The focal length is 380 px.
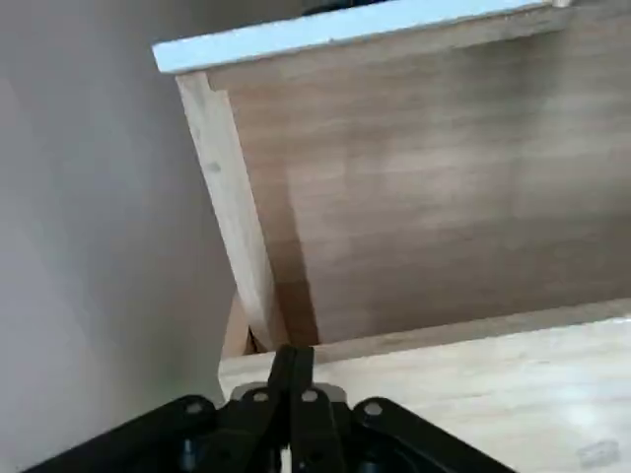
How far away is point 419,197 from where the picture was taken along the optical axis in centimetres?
20.9

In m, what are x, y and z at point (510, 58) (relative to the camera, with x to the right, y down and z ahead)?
(0.090, -0.086, 0.177)

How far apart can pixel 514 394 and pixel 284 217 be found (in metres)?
0.144

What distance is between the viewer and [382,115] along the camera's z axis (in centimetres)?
19.0

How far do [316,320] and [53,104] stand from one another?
0.888 feet

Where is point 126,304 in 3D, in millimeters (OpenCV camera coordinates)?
(-196, 64, 391)

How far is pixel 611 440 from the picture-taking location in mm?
200

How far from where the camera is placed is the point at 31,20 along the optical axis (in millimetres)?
276

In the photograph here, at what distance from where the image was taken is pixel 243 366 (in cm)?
16.5

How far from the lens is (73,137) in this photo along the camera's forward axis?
12.36 inches

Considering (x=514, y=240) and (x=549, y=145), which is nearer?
(x=549, y=145)

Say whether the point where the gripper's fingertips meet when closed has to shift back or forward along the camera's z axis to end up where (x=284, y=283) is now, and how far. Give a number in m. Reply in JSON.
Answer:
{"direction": "forward", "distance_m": 0.074}

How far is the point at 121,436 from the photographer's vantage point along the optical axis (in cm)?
9.1

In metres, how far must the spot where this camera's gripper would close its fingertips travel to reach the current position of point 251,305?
0.040

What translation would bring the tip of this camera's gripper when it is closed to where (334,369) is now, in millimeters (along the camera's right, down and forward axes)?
(16, 4, 9)

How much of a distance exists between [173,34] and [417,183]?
0.218 m

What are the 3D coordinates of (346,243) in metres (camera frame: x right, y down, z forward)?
(0.017, 0.001, 0.219)

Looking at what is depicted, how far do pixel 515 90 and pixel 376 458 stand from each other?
0.175 m

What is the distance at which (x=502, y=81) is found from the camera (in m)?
0.182

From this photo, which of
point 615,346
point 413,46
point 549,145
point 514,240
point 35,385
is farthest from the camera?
point 35,385

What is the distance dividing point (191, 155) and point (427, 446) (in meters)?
0.298

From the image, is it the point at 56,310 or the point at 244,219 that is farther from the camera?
the point at 56,310

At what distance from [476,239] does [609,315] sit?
7.2 centimetres

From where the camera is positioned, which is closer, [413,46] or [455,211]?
[413,46]

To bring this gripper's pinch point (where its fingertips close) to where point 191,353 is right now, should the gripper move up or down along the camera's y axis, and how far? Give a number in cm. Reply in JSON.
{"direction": "down", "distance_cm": 7.3}

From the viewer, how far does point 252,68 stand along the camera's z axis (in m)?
0.140

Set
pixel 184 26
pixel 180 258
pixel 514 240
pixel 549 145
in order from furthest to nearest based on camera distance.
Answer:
1. pixel 180 258
2. pixel 184 26
3. pixel 514 240
4. pixel 549 145
